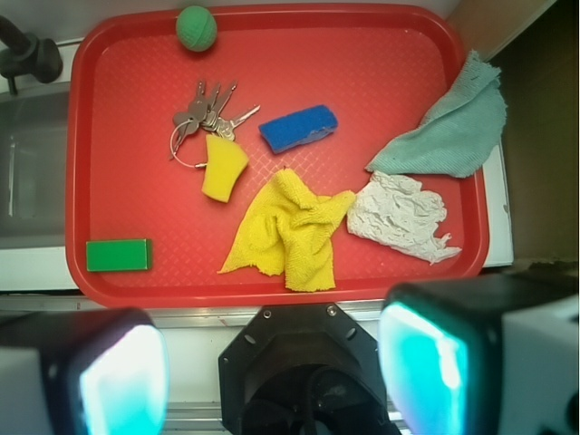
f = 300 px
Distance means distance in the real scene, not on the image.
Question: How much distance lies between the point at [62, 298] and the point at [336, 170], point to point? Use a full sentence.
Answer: A string stretched from the point at [62, 298] to the point at [336, 170] would measure 0.309 meters.

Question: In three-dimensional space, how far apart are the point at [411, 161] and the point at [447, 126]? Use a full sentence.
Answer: The point at [411, 161] and the point at [447, 126] sit about 0.051 meters from each other.

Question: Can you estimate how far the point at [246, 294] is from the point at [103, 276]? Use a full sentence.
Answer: The point at [246, 294] lies at a distance from the point at [103, 276] of about 0.143 meters.

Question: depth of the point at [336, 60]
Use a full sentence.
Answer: Along the camera's viewing axis, the point at [336, 60] is 0.304 meters out.

